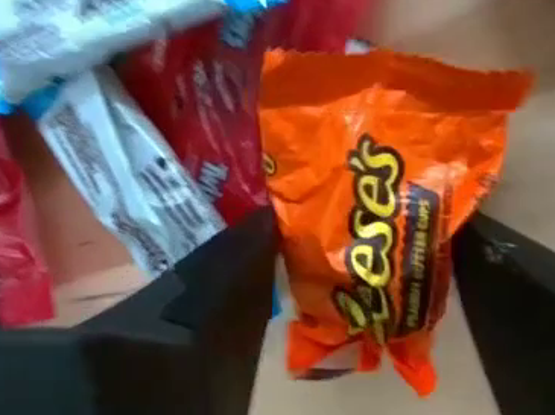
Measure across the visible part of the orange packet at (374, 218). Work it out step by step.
Actual span ≈ 5.7 cm
Opposite edges: (356, 343), (400, 54)
Span in the image = √((400 − 356)² + (343 − 54)²) = 292 px
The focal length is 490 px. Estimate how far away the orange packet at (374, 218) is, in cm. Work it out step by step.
Distance from the camera = focal length × actual span ÷ span in the image = 490 × 5.7 ÷ 292 = 9.6 cm
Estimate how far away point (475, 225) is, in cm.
9.3
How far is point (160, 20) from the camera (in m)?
0.11
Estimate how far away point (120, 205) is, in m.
0.13
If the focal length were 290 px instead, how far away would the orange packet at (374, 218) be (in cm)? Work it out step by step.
Distance from the camera = focal length × actual span ÷ span in the image = 290 × 5.7 ÷ 292 = 5.7 cm
